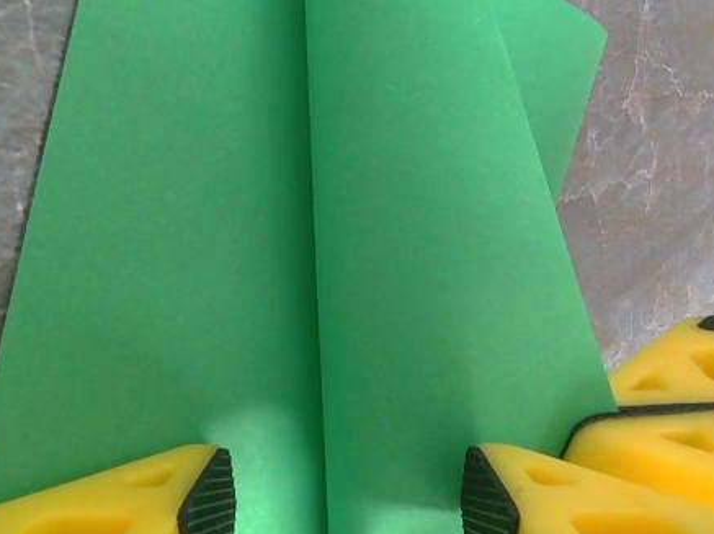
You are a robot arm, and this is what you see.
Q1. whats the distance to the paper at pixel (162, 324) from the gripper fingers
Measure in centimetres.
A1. About 3.5 cm.

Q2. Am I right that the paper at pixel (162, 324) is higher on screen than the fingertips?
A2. Yes.

